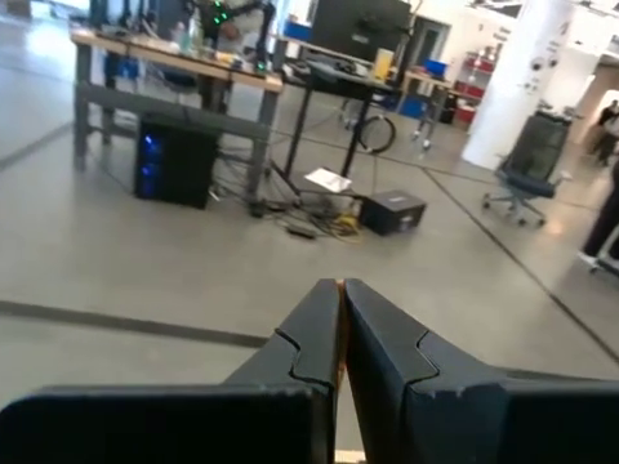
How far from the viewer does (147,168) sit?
8.215 feet

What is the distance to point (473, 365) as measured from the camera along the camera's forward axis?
0.211ft

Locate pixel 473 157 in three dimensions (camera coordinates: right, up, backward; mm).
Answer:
(2307, 1043, -5877)

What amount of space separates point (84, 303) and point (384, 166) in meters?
3.526

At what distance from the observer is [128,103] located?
8.256ft

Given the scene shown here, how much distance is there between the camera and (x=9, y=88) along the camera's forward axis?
371.7 cm

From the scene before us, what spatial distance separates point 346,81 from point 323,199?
915 mm

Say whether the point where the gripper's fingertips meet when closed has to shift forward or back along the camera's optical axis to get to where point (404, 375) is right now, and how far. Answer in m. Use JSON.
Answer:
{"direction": "back", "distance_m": 0.046}

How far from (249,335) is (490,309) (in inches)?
60.55

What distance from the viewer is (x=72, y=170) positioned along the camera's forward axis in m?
2.686

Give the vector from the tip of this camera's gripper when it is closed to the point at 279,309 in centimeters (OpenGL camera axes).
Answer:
(-15.4, -35.2, -189.2)

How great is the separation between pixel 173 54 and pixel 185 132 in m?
0.452

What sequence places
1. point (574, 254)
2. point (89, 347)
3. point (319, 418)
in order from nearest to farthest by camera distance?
point (319, 418) → point (89, 347) → point (574, 254)

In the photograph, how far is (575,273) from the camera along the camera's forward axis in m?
3.368

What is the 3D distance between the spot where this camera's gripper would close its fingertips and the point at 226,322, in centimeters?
179.2

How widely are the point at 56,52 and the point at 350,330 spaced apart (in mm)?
6046

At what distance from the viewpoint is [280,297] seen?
2090 millimetres

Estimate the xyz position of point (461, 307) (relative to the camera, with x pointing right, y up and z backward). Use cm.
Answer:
(88.6, -44.0, -245.8)

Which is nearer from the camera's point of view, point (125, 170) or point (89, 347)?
point (89, 347)

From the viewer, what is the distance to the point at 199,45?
254.5cm

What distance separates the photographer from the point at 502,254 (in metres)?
3.341

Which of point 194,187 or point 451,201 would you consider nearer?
point 194,187

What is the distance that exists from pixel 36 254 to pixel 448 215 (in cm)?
316.3

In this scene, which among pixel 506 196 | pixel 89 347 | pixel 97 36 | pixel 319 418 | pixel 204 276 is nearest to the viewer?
pixel 319 418

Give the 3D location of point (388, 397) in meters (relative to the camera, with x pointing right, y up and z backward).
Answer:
(0.013, -0.028, -0.072)

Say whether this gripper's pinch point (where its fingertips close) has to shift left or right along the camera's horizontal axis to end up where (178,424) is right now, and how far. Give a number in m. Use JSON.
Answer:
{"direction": "left", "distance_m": 0.021}

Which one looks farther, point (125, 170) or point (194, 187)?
point (125, 170)
